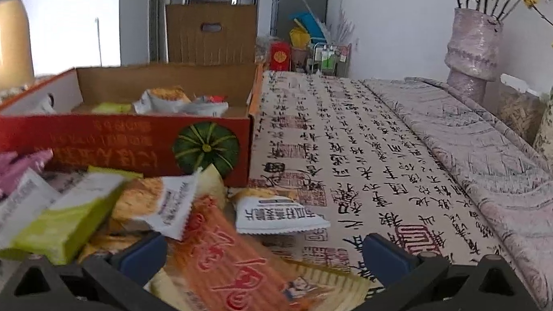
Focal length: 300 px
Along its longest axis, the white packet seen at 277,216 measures 57 mm.
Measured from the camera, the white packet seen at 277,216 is 199 mm away.
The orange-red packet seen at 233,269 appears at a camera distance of 171 mm.
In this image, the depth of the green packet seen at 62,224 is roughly 161 mm.
